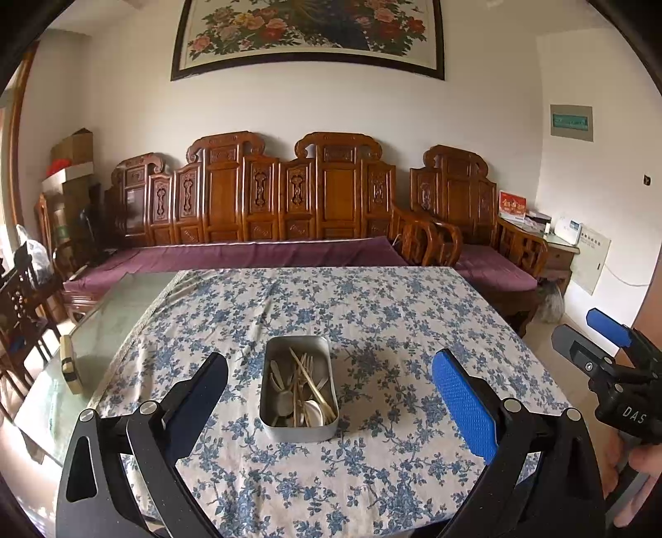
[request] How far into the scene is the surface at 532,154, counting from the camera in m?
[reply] 1.39 m
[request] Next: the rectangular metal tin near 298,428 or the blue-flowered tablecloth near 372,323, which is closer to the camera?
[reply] The rectangular metal tin
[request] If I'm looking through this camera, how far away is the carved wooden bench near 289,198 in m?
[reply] 1.43 m
